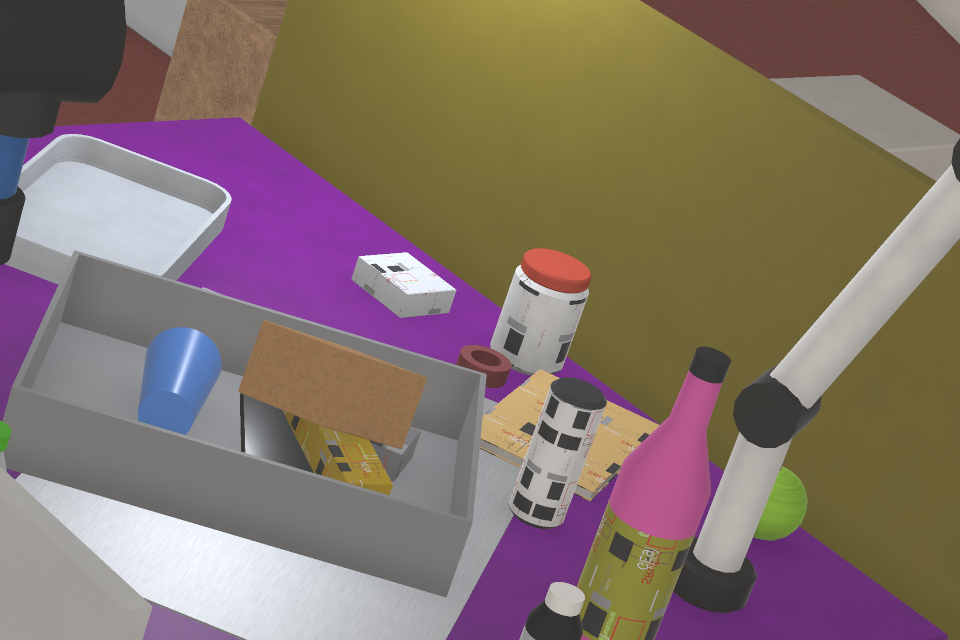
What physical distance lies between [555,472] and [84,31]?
70.3 cm

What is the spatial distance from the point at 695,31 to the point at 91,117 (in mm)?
1983

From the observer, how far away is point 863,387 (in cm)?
272.4

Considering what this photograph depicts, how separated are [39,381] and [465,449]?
0.388 meters

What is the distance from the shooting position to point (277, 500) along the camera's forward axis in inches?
93.72

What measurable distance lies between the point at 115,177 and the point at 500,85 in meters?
0.420

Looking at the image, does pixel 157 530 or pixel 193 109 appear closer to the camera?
pixel 157 530

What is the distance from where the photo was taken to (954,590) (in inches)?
105.16

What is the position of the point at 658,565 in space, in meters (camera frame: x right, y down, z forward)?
(0.145, 0.200, 2.310)

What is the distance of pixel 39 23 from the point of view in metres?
2.027

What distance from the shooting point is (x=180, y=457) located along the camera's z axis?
236.8 cm

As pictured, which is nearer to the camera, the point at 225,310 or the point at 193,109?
the point at 225,310

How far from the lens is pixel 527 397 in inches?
109.99

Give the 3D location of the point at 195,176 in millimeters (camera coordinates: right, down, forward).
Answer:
(-299, -151, 2983)

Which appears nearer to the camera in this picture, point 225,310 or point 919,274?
point 919,274

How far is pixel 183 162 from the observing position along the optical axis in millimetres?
3094

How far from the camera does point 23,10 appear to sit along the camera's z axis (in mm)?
2021

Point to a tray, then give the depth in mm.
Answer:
[112,210], 2914 mm
